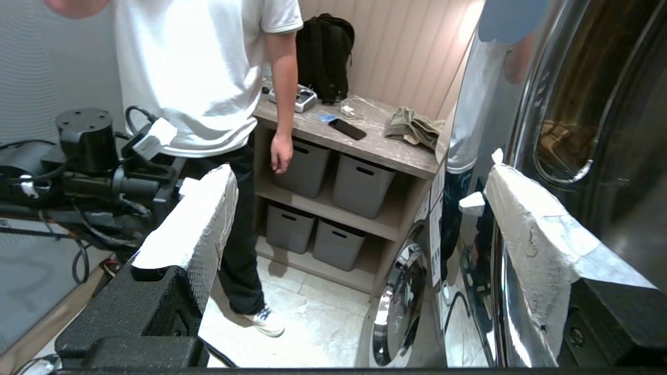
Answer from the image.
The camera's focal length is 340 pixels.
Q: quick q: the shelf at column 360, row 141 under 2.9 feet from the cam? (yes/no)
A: No
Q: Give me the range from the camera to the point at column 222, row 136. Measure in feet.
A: 2.9
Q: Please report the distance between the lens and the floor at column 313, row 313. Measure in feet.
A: 5.5
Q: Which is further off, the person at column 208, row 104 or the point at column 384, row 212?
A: point at column 384, row 212
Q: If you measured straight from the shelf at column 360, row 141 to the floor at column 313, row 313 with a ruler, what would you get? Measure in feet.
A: 2.9
